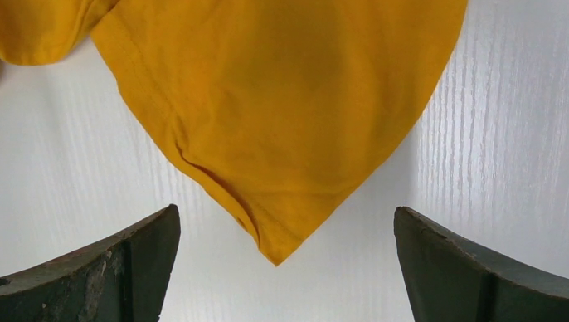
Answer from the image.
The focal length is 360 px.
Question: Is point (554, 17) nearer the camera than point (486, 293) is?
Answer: nope

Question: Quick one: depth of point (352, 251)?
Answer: ~0.200 m

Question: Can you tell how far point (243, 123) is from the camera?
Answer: ~0.191 m

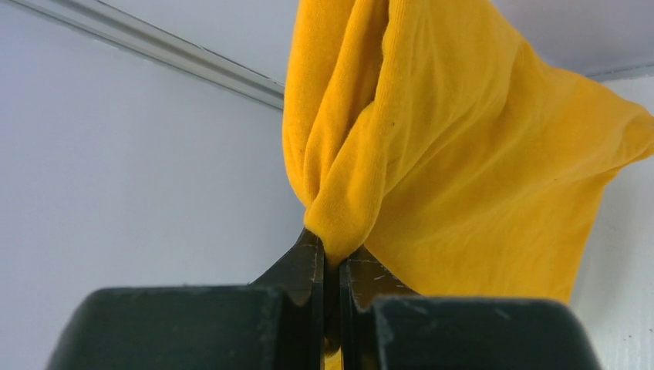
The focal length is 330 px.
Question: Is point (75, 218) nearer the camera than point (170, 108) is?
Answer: yep

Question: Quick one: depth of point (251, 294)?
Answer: ~0.034 m

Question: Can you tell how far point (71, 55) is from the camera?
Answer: ~0.333 m

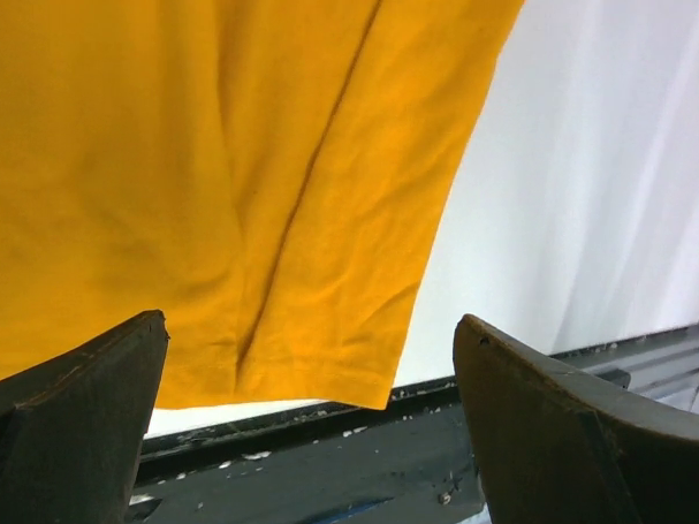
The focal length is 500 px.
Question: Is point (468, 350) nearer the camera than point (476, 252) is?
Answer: yep

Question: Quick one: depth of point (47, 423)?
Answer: ~0.080 m

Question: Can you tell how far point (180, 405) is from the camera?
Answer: ~0.219 m

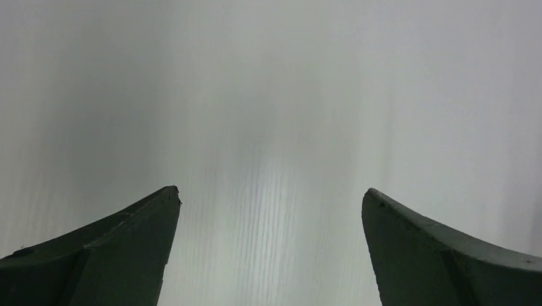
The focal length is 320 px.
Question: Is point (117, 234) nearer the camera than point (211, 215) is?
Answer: yep

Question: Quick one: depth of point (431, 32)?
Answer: ~0.368 m

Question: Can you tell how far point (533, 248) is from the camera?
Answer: ~0.439 m

